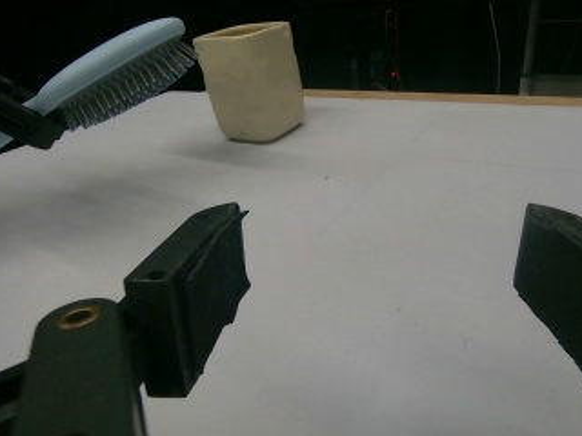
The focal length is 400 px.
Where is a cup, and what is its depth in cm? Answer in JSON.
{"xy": [248, 62], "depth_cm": 37.3}
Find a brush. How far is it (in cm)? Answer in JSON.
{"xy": [135, 64], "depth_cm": 28.2}
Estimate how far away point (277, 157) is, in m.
0.387
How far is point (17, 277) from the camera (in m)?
0.267
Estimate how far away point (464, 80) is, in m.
1.688
